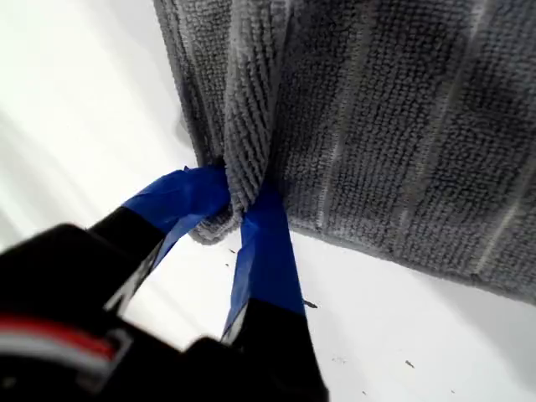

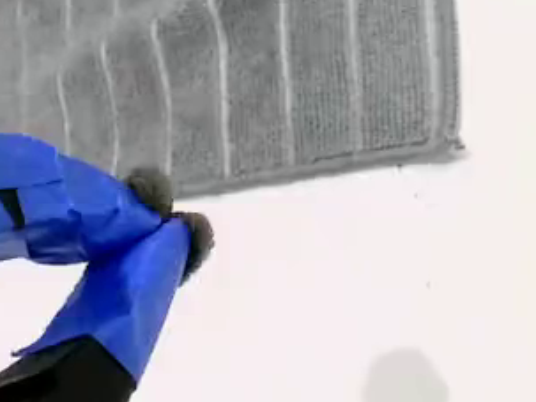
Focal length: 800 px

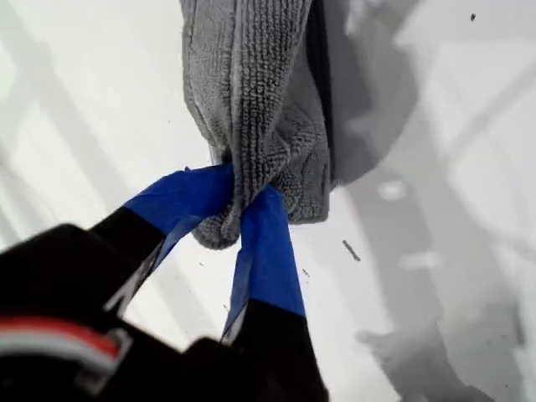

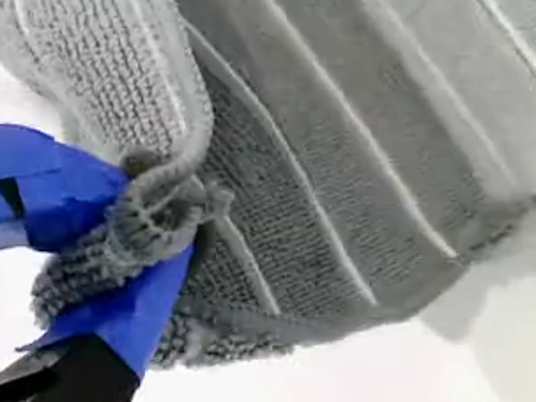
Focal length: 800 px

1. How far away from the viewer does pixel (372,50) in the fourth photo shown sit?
16.7 cm
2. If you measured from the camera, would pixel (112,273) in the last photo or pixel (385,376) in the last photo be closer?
pixel (112,273) in the last photo
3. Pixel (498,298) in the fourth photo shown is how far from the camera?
19.4 cm
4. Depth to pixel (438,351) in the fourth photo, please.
20.5 cm
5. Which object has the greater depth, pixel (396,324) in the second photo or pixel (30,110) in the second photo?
pixel (30,110) in the second photo
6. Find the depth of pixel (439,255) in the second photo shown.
24.0 cm
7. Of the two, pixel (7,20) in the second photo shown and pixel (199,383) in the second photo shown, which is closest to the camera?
pixel (199,383) in the second photo shown
